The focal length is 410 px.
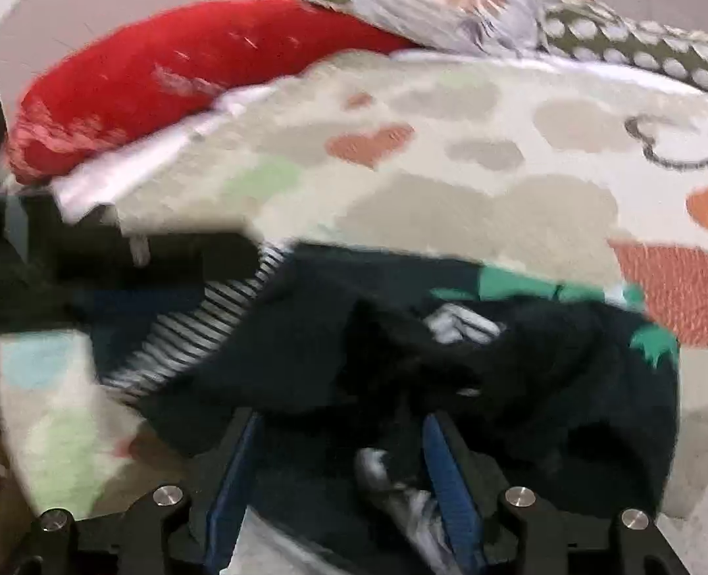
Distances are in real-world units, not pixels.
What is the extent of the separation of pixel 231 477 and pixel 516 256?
0.206m

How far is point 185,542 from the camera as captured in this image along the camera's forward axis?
61 millimetres

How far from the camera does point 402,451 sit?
13.4 centimetres

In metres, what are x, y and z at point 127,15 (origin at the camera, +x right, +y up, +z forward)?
(-0.921, 1.159, 1.209)

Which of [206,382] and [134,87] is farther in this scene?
[134,87]

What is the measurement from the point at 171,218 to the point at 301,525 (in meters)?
0.348

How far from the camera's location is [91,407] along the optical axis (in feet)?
0.718

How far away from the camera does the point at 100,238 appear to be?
103mm

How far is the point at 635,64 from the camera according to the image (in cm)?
44.3

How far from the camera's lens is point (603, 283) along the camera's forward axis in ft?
0.656

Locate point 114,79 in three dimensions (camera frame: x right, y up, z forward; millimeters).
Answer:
(-474, 427, 631)

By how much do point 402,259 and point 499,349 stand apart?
0.099 meters

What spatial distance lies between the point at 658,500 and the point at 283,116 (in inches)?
22.34

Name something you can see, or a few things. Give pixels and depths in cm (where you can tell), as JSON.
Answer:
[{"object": "bed", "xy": [578, 175], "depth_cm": 27.9}, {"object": "dotted bolster", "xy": [676, 50]}, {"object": "red pillow", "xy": [189, 70], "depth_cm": 65.3}, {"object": "pants", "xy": [531, 372]}]

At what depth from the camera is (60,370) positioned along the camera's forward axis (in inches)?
9.99

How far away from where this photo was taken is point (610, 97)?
0.381 m

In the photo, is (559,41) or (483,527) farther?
(559,41)

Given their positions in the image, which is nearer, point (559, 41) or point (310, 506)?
point (310, 506)
